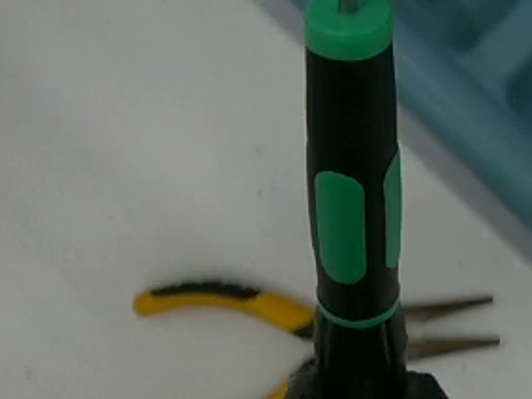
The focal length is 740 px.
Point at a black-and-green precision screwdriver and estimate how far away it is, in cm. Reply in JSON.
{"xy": [348, 21], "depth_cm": 9.0}
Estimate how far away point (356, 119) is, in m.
0.094
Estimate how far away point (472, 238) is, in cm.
31.6
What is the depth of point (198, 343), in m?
0.336
